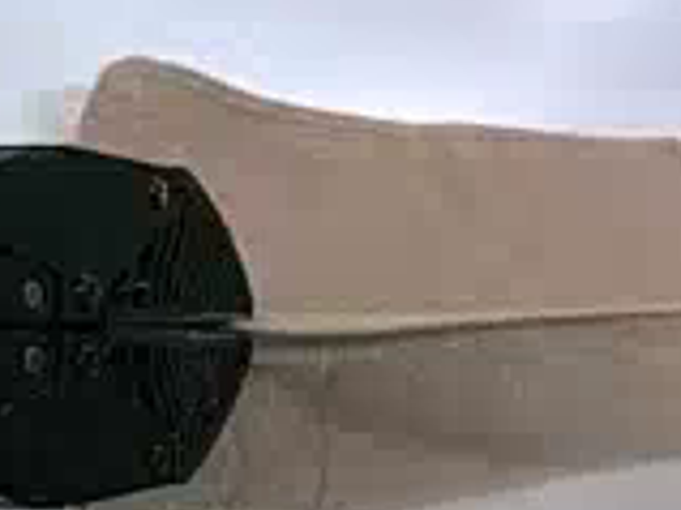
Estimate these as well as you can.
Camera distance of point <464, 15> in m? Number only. 0.615
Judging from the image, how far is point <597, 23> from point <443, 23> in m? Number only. 0.151
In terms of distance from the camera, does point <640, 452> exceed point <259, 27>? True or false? false
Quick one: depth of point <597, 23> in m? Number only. 0.679
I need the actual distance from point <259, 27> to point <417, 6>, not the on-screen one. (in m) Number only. 0.122
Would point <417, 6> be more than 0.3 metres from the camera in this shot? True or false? true
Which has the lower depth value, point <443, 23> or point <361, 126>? point <361, 126>
